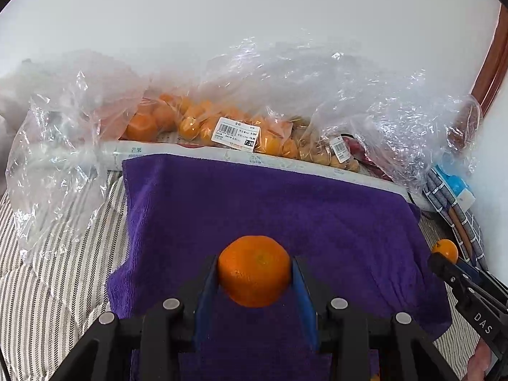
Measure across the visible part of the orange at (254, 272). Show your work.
True span ≈ 3.8 cm
Edge pixels: (254, 235), (254, 307)
Span in pixels = 307 - 235 = 72 px
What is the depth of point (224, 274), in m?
0.10
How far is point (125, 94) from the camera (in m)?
0.20
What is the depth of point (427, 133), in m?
0.25
